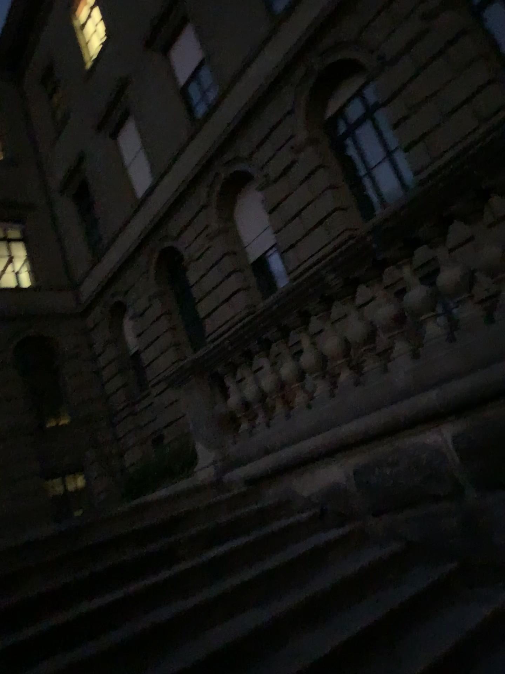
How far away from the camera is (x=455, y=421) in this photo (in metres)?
3.14

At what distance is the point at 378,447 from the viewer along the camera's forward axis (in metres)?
3.59

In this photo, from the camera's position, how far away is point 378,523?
3.51m

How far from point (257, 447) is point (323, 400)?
0.83 m

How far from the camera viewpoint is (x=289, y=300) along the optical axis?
4250mm

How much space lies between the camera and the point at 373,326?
150 inches

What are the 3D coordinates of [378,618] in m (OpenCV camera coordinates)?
(0.62, 1.41, 2.72)

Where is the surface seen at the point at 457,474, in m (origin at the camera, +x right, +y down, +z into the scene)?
(1.16, 0.81, 3.13)

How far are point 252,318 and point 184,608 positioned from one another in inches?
92.6

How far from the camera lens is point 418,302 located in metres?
3.50

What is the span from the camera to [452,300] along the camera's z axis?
3314mm

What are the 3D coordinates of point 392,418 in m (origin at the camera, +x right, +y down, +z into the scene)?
(0.86, 0.54, 3.39)

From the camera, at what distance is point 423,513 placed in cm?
331

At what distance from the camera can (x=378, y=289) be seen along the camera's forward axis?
3.72m
